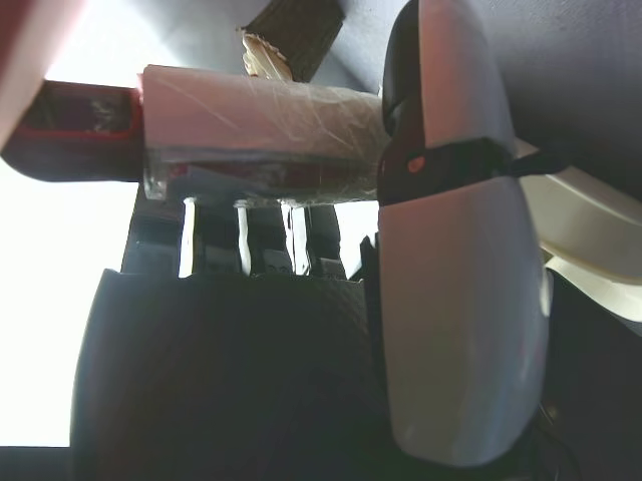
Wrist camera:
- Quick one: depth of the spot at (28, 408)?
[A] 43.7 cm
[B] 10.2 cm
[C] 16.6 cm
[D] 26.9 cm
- A
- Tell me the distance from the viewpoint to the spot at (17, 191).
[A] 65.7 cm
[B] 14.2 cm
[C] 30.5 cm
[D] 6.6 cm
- C
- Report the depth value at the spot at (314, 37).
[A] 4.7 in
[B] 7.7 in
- B
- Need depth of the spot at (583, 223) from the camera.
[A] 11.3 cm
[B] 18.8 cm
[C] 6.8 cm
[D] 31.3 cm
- A
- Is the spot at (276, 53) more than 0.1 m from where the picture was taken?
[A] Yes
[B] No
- A
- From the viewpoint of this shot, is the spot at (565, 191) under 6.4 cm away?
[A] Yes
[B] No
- B
